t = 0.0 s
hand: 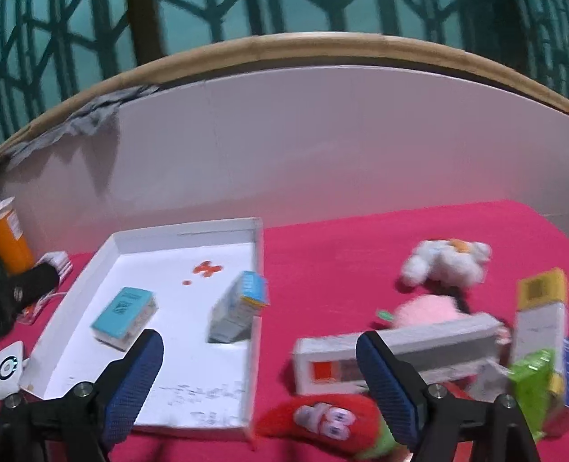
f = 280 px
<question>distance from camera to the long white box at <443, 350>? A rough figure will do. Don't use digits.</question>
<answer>Seventeen centimetres</answer>
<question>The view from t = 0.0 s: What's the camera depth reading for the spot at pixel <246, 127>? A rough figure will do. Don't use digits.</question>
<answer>Thirty-eight centimetres</answer>
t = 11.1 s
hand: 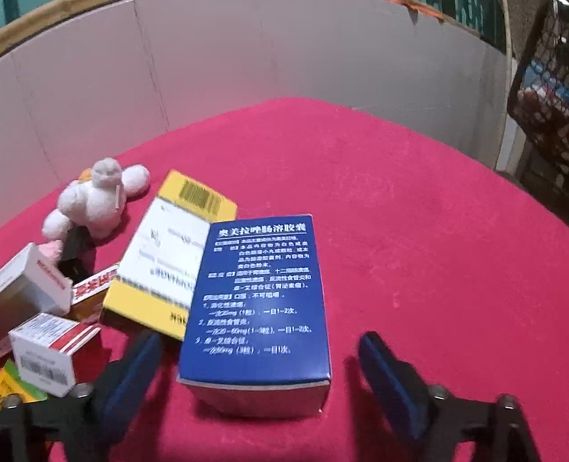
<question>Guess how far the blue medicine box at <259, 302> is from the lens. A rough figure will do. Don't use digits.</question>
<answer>Ten centimetres</answer>
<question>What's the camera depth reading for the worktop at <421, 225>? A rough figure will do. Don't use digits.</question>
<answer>Twenty centimetres</answer>
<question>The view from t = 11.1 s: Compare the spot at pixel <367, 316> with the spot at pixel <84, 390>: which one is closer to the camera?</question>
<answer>The spot at pixel <84, 390></answer>
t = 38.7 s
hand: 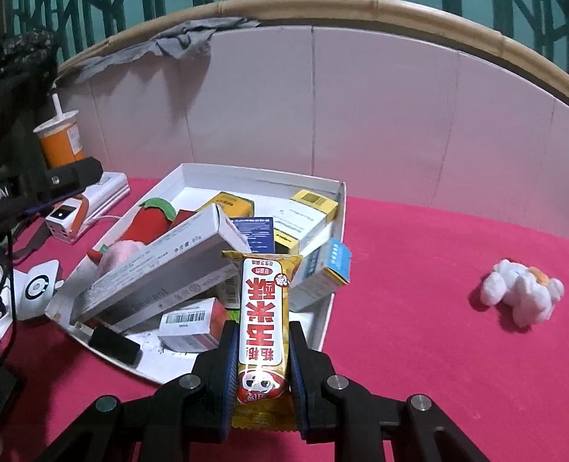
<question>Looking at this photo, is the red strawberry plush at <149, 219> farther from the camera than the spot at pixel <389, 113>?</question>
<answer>No</answer>
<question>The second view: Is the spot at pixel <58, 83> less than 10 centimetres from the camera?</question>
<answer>No</answer>
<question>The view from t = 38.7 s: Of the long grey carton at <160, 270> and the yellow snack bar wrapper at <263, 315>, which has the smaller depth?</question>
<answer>The yellow snack bar wrapper</answer>
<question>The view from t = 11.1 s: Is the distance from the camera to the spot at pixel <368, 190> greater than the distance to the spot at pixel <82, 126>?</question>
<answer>No</answer>
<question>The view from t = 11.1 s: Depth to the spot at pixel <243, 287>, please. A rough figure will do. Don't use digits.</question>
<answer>Ten centimetres</answer>
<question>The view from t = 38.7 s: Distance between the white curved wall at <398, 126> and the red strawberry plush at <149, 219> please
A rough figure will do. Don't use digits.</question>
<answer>Thirty-four centimetres</answer>
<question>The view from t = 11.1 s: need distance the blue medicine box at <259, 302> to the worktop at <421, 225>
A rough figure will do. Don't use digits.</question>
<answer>Sixteen centimetres</answer>
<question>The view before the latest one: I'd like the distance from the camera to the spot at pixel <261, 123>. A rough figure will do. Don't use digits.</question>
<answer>Thirty-eight centimetres</answer>
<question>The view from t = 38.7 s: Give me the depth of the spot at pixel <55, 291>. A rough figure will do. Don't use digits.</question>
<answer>Twenty-four centimetres</answer>
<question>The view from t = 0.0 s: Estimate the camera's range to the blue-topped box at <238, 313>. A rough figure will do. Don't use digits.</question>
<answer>Twenty-four centimetres</answer>
